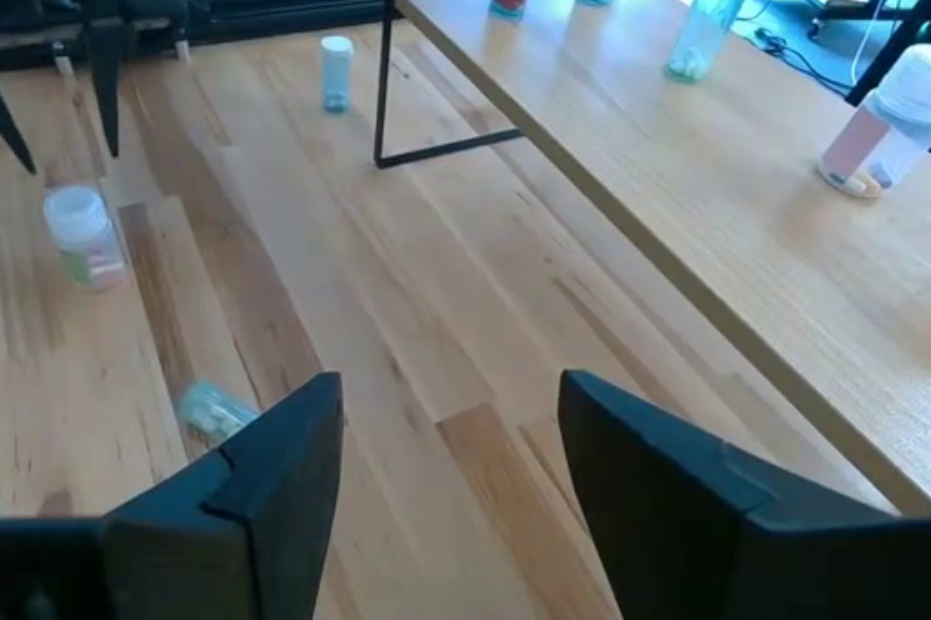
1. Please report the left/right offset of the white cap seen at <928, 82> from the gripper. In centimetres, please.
20.9 centimetres to the right
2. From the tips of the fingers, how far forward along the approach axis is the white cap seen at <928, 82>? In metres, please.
0.167 metres
